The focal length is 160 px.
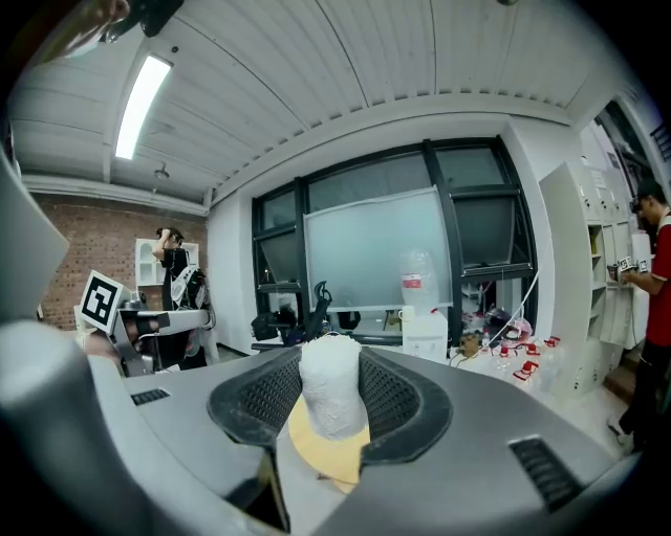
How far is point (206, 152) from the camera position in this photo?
4.538 feet

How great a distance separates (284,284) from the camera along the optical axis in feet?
6.774

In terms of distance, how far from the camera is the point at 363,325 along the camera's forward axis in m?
2.047

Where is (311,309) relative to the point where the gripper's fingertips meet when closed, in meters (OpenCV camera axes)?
(-0.258, 0.418, 1.796)

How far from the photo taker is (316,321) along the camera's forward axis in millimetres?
1240

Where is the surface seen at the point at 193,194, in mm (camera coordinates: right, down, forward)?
(-2506, -1380, 2119)

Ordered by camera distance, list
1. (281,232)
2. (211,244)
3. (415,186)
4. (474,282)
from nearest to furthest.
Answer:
(474,282)
(415,186)
(281,232)
(211,244)

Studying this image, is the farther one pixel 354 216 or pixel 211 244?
pixel 211 244

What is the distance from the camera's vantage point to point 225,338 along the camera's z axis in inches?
90.32

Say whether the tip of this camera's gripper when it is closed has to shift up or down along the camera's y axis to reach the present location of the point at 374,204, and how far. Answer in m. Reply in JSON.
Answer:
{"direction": "up", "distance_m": 0.781}

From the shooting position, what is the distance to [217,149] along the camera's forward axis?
140.7cm

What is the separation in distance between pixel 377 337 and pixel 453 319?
819mm

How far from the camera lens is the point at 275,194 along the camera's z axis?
85.85 inches

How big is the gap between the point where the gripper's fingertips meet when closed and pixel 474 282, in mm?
1698

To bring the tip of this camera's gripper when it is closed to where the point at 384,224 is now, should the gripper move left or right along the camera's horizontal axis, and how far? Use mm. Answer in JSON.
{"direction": "right", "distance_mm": 545}

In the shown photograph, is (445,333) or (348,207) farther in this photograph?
(348,207)

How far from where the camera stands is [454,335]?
48.77 inches

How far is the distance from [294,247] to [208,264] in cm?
184.1

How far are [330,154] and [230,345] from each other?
10.459ft

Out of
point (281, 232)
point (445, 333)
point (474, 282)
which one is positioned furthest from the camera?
point (281, 232)

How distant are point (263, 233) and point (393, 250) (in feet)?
5.891

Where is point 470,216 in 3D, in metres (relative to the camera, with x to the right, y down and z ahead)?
(1.372, -0.552, 1.254)

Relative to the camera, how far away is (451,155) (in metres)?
1.289

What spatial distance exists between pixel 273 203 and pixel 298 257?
1.075 meters

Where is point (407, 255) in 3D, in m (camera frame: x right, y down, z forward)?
(0.501, -0.103, 1.017)

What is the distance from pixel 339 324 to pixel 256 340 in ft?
3.923

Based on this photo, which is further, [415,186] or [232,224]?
[232,224]
